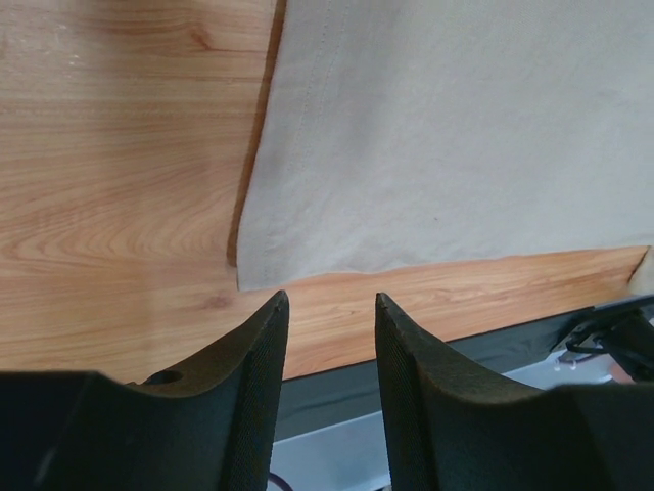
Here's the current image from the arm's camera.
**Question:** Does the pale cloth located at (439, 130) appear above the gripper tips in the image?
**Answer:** Yes.

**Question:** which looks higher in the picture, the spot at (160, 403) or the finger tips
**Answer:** The finger tips are higher in the picture.

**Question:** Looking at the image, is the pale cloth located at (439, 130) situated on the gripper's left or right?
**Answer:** Right, as far as I can tell.

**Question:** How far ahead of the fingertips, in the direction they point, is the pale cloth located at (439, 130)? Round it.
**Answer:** 9 cm more.

